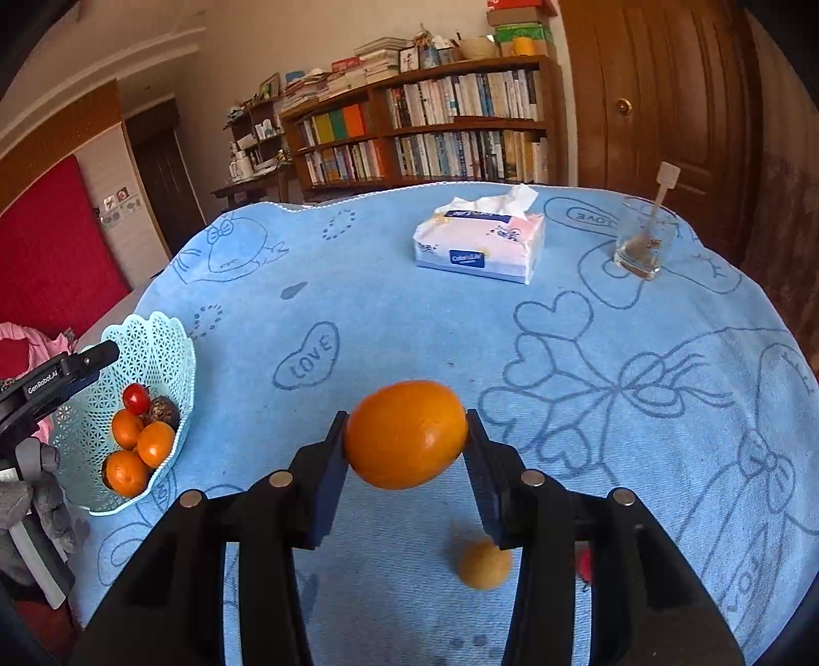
The estimated width of the small orange at pixel column 405, row 433 is 40 millimetres.
The distance separating the small orange at pixel column 405, row 433 and the tissue pack at pixel column 499, row 246 is roughly 235 millimetres.
Checking the small orange at pixel column 405, row 433 against the tissue pack at pixel column 499, row 246, the one with less depth is the small orange.
